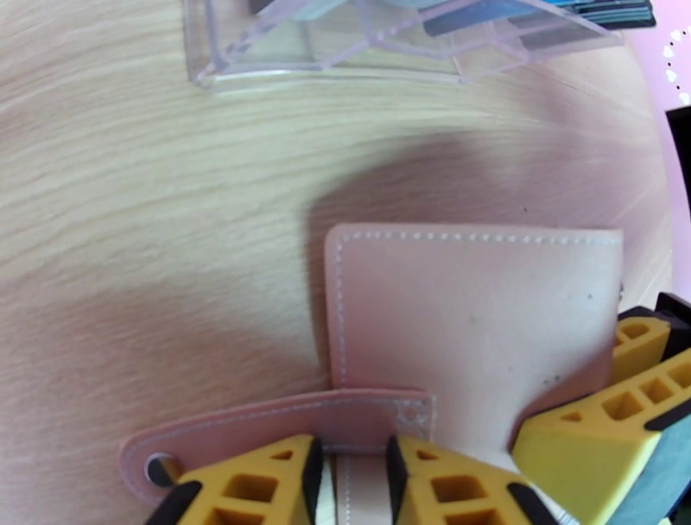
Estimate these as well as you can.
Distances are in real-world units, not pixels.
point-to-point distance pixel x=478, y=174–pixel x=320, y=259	6.8 centimeters.
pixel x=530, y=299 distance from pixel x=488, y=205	5.3 centimeters.
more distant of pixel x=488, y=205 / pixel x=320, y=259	Pixel x=488, y=205.
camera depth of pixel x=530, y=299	8.1 centimeters.
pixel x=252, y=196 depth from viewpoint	8.3 centimeters.
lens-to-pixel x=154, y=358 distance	7.2 centimeters.
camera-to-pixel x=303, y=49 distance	8.5 centimeters.
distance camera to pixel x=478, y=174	12.1 centimeters.
